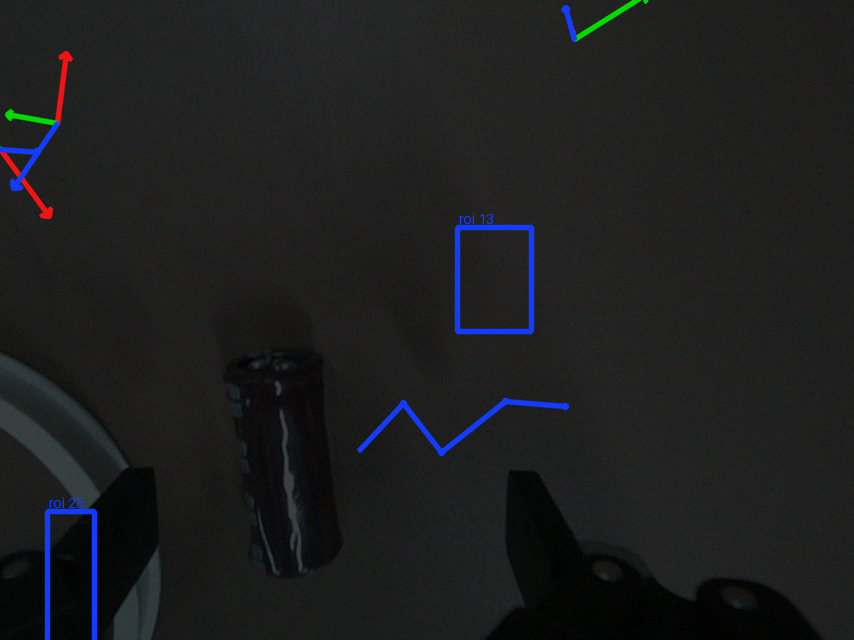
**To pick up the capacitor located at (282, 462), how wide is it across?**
1.0 inches

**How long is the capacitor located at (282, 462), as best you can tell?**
2.6 inches

